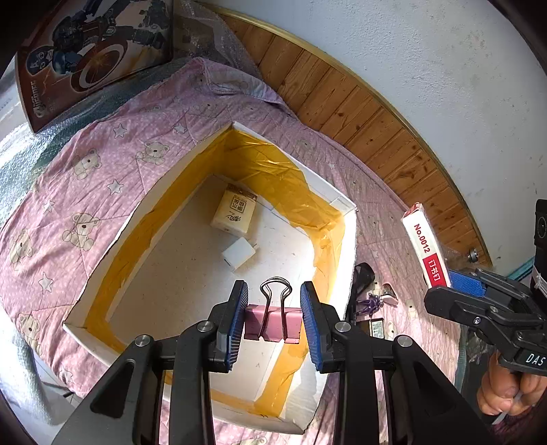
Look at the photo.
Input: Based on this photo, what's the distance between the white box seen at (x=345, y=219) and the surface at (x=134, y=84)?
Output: Between the white box seen at (x=345, y=219) and the surface at (x=134, y=84), the distance is 545 mm.
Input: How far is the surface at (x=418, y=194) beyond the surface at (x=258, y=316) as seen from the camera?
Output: In this image, the surface at (x=418, y=194) is behind the surface at (x=258, y=316) by roughly 493 mm.
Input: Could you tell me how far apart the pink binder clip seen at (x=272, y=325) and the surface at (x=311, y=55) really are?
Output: The 3D distance between the pink binder clip seen at (x=272, y=325) and the surface at (x=311, y=55) comes to 611 mm.
